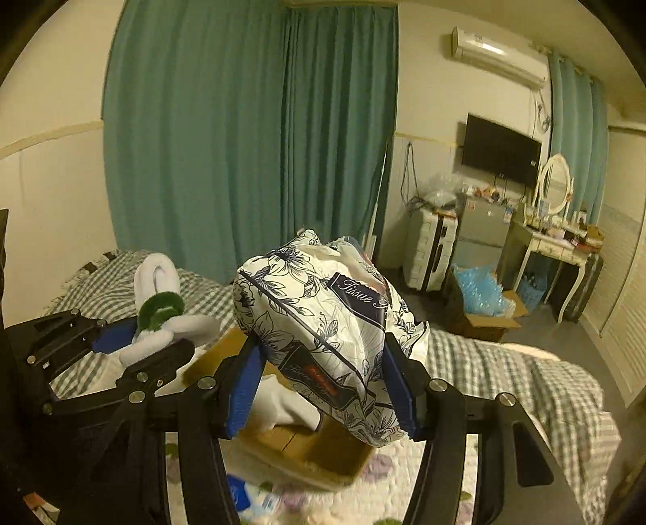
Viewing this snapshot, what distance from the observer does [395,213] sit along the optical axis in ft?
6.293

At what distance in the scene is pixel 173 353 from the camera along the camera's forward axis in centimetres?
11.7

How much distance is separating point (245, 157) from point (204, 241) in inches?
24.17

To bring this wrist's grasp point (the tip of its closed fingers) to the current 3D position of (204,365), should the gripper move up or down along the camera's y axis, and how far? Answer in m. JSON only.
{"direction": "down", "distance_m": 0.075}

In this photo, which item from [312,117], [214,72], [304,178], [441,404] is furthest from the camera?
[304,178]

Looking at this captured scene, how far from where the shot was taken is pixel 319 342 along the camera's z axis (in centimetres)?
9.5

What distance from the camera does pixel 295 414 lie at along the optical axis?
0.275m

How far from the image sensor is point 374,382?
101 millimetres

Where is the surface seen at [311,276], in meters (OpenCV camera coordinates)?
(-0.005, 0.002, 0.112)

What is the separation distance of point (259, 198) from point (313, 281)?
1.770 meters

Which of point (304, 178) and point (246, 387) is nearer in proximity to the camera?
point (246, 387)

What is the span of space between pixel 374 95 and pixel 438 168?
30.00 inches

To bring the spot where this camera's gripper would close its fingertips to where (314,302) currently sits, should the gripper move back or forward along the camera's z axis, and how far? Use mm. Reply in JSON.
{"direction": "back", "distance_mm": 26}

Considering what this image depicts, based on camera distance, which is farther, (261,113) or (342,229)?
(342,229)

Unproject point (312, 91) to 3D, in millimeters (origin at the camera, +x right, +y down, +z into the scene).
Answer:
(-81, -1469, 1653)

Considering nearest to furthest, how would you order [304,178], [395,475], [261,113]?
[395,475] → [261,113] → [304,178]

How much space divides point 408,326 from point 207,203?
52.34 inches

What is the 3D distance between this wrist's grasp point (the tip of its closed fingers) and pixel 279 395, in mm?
204

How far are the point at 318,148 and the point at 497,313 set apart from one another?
1791mm

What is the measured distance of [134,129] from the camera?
2.059ft

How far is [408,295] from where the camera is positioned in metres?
1.751

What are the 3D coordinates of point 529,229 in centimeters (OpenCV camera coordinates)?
(151.4, -30.2, 133.7)

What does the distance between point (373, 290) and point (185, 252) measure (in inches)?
48.30

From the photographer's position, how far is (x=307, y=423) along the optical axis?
0.271 m

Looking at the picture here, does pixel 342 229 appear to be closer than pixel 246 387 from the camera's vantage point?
No

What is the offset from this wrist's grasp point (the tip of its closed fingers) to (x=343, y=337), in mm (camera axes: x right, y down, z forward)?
(8, -9, -30)

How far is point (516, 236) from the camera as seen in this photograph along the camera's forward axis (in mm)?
1493
